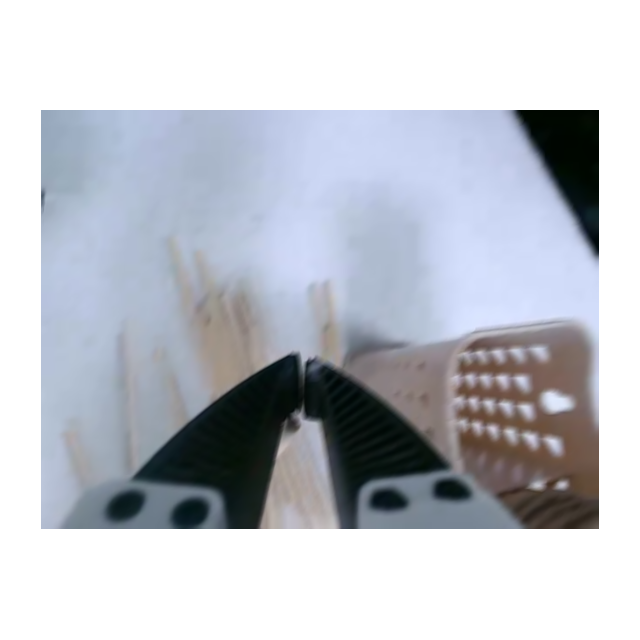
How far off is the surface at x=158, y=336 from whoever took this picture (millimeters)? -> 279
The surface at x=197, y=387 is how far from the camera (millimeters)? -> 281
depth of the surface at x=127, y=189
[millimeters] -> 287
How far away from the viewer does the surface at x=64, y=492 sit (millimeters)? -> 252
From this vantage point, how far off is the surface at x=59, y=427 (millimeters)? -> 257
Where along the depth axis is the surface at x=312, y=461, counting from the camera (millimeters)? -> 294
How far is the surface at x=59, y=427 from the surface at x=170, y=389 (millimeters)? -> 71
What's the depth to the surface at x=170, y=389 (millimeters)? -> 277
